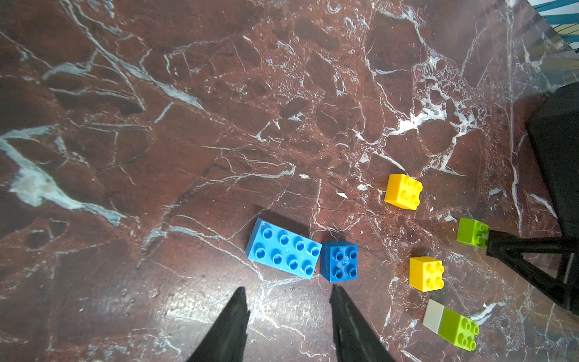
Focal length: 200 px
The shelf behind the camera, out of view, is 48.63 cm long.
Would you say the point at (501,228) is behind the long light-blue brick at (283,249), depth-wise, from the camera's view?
Yes.
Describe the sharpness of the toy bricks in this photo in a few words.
Mostly sharp and clear
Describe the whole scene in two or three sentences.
Several studded toy bricks in blue, yellow, green and white lie on a reddish-brown marbled surface with pale veins. A black arm reaches in from the right with its tip at a green brick, and two dark gripper fingers show at the bottom edge.
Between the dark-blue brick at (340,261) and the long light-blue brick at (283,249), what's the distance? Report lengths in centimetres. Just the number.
5.9
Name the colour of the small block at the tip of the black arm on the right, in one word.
Green
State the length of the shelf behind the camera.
The shelf behind the camera is 48.63 cm long.
